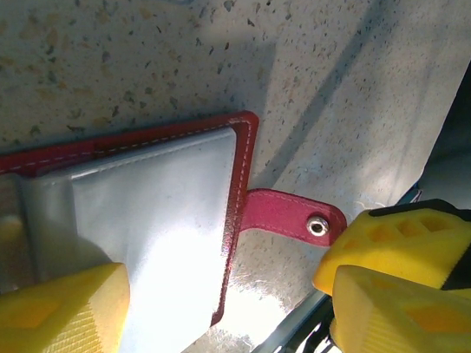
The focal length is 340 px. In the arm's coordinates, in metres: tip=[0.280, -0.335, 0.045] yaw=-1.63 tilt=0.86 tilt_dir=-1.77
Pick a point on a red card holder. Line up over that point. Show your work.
Red card holder: pixel (278, 212)
Spot straight below the gripper: (174, 239)
Offset right in the image ~ 0.052 m
Offset up in the image ~ -0.021 m, after correcting for the viewing angle (in raw pixels, the point is above the landing spot)
Image right, in the arm's axes = (cos(yaw), sin(yaw)) = (cos(-1.63), sin(-1.63)) = (-0.059, -0.998)
Image up, in the arm's axes = (-sin(yaw), cos(yaw)) = (0.998, -0.059)
Move = offset right * image right + offset up * image up = 0.052 * (-0.059, -0.998) + (-0.021) * (0.998, -0.059) = (-0.024, -0.051) m
Target = tip + move = (0.280, -0.335) + (-0.024, -0.051) = (0.256, -0.386) m
Distance to move = sqrt((-0.024)**2 + (-0.051)**2) = 0.056 m
Already lined up (within 0.02 m)? 0.056 >= 0.02, so no
